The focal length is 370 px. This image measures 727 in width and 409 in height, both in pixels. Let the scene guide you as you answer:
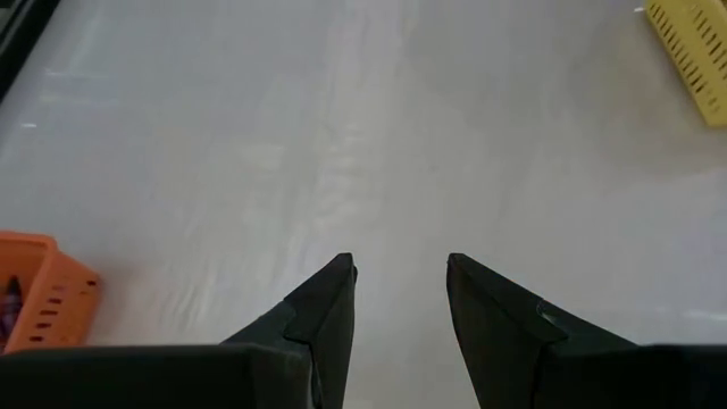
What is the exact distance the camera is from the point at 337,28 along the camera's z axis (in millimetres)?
315

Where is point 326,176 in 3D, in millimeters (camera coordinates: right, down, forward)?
(-28, -22, 256)

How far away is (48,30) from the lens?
319mm

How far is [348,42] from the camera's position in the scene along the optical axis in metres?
0.31

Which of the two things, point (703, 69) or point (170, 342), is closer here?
point (170, 342)

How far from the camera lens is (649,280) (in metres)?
0.22

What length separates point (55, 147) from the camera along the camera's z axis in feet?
0.88

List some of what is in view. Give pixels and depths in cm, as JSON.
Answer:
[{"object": "orange tray", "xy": [41, 298], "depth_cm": 20.7}]

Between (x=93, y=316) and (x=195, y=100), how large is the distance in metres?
0.17

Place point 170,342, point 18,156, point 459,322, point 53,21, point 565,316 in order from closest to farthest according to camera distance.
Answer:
point 565,316
point 459,322
point 170,342
point 18,156
point 53,21

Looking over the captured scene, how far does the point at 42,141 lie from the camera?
26.9 cm

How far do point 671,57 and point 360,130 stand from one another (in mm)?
256

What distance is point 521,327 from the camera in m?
0.06

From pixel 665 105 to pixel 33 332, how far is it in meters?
0.45

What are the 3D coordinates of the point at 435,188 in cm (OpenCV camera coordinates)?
(4.7, -1.4, 25.1)

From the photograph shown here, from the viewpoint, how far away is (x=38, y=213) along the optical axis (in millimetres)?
246

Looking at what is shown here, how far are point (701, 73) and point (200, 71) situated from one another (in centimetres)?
38.2

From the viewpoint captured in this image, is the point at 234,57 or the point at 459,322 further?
the point at 234,57
